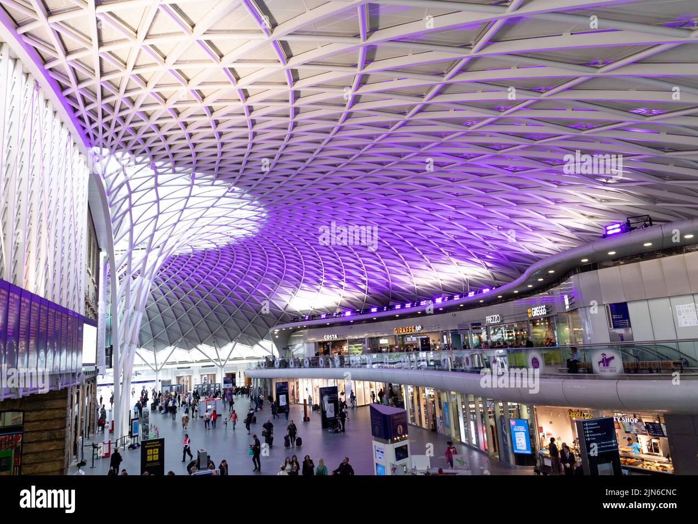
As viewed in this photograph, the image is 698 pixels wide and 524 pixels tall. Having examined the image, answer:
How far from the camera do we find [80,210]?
25735mm

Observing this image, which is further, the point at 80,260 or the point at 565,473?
the point at 80,260

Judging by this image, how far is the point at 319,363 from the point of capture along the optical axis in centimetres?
5674

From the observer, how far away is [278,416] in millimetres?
45673

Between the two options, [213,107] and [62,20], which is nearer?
[62,20]

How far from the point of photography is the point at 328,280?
70.6 m

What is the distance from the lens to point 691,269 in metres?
24.5

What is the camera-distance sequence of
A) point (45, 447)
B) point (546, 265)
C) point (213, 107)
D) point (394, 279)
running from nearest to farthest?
point (45, 447)
point (213, 107)
point (546, 265)
point (394, 279)

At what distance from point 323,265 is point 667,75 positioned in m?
53.2

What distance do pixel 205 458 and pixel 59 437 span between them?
21.5ft

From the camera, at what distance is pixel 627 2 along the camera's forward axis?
1142 centimetres

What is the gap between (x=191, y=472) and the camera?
760 inches

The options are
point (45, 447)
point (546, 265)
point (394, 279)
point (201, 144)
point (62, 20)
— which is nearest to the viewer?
point (62, 20)

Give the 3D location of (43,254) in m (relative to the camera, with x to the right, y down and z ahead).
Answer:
(-13.26, -0.32, 19.36)

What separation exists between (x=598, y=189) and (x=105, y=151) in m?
28.0

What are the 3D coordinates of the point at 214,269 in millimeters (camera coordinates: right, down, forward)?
(-21651, 1280, 71770)

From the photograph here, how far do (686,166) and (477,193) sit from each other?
11.9m

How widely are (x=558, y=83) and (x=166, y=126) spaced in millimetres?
18129

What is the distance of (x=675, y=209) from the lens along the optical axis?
25646mm

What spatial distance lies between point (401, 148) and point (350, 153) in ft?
9.78

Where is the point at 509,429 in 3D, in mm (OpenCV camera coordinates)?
(8697, 9071, 24173)

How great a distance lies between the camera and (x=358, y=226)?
44.3 meters

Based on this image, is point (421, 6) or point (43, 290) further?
point (43, 290)
